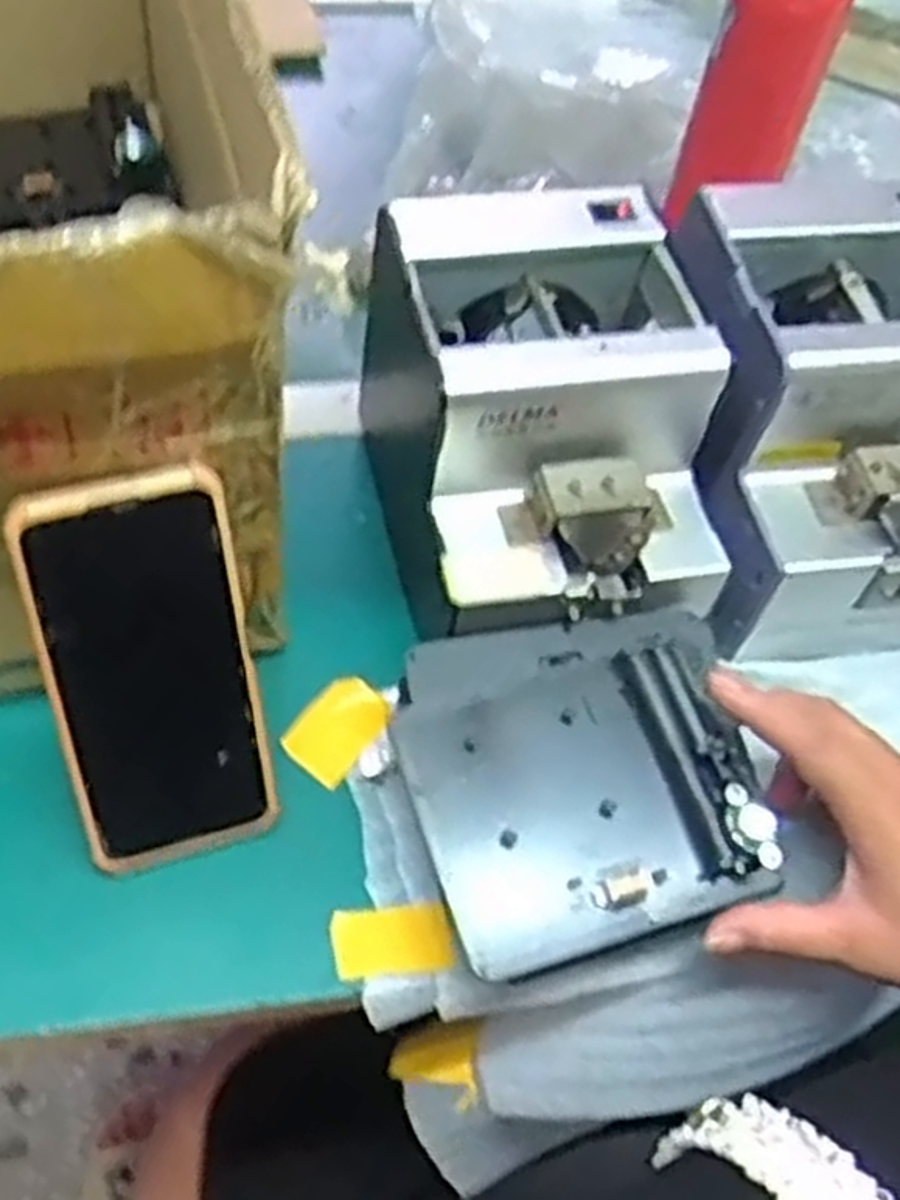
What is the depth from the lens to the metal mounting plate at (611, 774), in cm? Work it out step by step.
Opposite edges: (517, 629), (621, 946)
Actual size across the view ~ 13.7 cm
Size in the image = sqrt((621 - 517)**2 + (946 - 629)**2) = 334 px
Focal length ~ 1160 px
Depth = focal length * actual size / size in the image = 1160 * 13.7 / 334 = 47.6 cm
